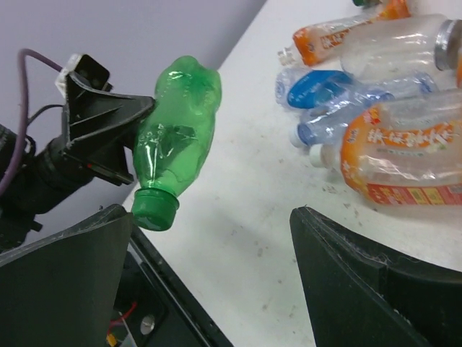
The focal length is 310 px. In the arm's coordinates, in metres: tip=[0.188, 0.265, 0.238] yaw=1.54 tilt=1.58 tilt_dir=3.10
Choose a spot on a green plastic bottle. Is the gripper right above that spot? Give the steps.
Green plastic bottle: pixel (177, 129)
Going straight down, the gripper lands at: (379, 321)
Gap right in the image ≈ -0.041 m
Gap up in the image ≈ 0.096 m
Image right, in the arm's axes = (cos(yaw), sin(yaw)) = (cos(1.54), sin(1.54)) = (0.031, 1.000)
Image up, in the arm's axes = (-sin(yaw), cos(yaw)) = (-1.000, 0.031)
Move = gap right × image right + gap up × image up = -0.041 × (0.031, 1.000) + 0.096 × (-1.000, 0.031) = (-0.097, -0.038) m
Goal = tip + move = (0.188, 0.265) + (-0.097, -0.038) = (0.091, 0.227) m
Distance to move = √((-0.097)² + (-0.038)²) = 0.104 m
Lined up (within 0.02 m)? 0.104 ≥ 0.02, so no
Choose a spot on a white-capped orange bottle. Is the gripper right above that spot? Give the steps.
White-capped orange bottle: pixel (429, 151)
Going straight down, the gripper lands at: (379, 321)
Gap right in the image ≈ 0.103 m
Gap up in the image ≈ 0.109 m
Image right, in the arm's axes = (cos(yaw), sin(yaw)) = (cos(1.54), sin(1.54)) = (0.031, 1.000)
Image up, in the arm's axes = (-sin(yaw), cos(yaw)) = (-1.000, 0.031)
Move = gap right × image right + gap up × image up = 0.103 × (0.031, 1.000) + 0.109 × (-1.000, 0.031) = (-0.106, 0.106) m
Goal = tip + move = (0.188, 0.265) + (-0.106, 0.106) = (0.082, 0.371) m
Distance to move = √((-0.106)² + 0.106²) = 0.150 m
Lined up (within 0.02 m)? 0.150 ≥ 0.02, so no
